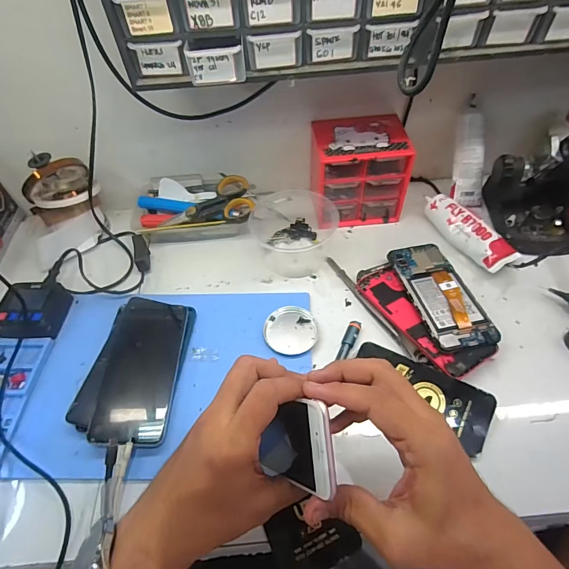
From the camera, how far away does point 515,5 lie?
349 mm

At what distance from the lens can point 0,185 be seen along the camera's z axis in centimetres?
56.4

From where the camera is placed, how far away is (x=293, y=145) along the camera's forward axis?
0.56 m

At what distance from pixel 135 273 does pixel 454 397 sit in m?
0.43

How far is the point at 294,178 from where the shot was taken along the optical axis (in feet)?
1.93

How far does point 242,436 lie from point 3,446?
295mm

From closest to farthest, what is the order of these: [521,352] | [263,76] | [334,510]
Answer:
1. [334,510]
2. [263,76]
3. [521,352]

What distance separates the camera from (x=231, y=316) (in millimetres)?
471

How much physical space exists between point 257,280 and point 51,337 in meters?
0.26

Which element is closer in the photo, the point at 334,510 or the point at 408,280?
the point at 334,510

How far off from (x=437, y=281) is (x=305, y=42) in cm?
30.2

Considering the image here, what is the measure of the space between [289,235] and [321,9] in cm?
28.1

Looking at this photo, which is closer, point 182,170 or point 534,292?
point 534,292

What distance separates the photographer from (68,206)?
52.8 centimetres

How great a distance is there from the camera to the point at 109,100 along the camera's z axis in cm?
52.2

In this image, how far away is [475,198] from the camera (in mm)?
553

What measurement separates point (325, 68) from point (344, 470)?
39.8 cm

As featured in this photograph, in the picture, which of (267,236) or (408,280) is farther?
(267,236)

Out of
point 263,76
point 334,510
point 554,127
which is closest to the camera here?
point 334,510

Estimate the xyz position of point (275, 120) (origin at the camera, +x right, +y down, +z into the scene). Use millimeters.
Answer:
(-13, -238, 542)

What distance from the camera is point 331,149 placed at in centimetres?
48.9

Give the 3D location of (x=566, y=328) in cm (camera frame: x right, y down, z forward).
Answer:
(32.9, 5.1, 43.7)

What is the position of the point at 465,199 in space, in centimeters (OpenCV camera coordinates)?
(26.8, -12.6, 55.6)
